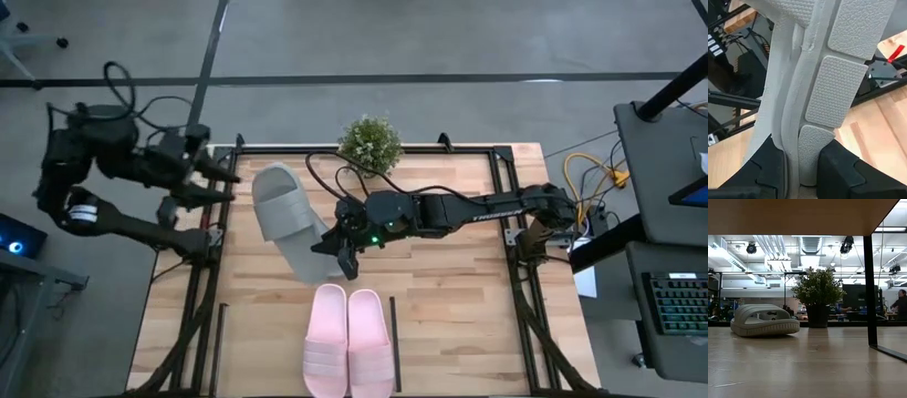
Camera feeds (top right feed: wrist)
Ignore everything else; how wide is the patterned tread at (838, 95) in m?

0.015 m

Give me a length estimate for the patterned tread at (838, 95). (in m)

0.024 m

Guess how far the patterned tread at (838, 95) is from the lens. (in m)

0.081 m

